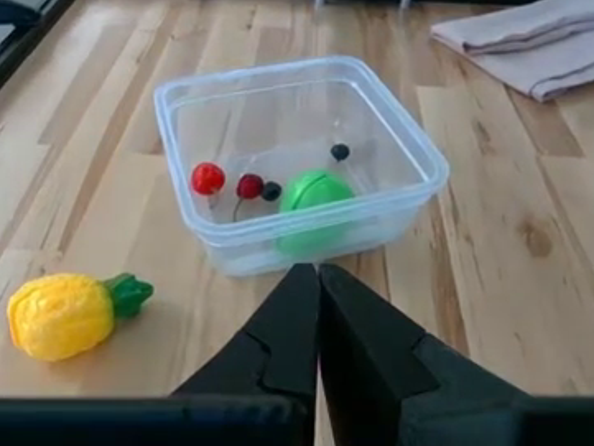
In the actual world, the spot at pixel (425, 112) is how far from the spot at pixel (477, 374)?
about 18.0 inches
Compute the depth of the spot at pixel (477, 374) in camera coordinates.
about 2.6 inches
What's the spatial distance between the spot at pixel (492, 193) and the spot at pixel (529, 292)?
about 3.7 inches
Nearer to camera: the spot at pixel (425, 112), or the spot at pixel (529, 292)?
the spot at pixel (529, 292)
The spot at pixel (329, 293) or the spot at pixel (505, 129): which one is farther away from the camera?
the spot at pixel (505, 129)
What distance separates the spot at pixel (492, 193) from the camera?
about 16.5 inches
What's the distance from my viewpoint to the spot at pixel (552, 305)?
about 13.7 inches
